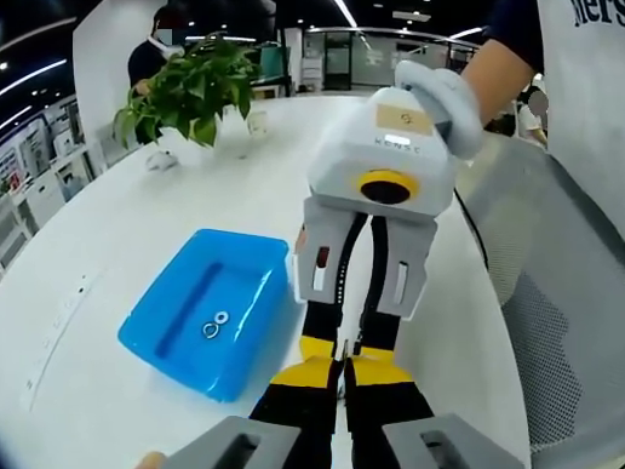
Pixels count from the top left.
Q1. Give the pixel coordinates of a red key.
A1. This photo doesn't show any red key.

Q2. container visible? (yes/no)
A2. yes

